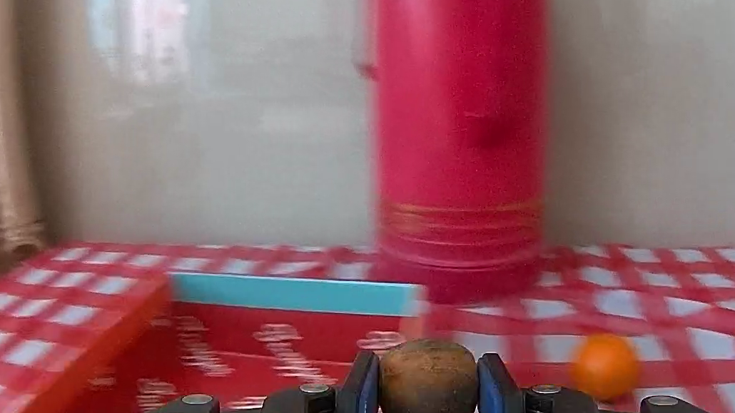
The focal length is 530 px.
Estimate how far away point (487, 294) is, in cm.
40.2
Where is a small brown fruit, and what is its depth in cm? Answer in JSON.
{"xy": [426, 386], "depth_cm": 12.6}
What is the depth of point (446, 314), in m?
0.385
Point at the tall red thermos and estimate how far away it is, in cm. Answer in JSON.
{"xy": [462, 143], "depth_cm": 36.6}
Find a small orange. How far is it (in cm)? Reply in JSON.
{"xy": [606, 365], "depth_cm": 27.9}
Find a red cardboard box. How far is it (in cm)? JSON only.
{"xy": [259, 350], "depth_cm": 32.6}
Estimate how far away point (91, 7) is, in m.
0.491
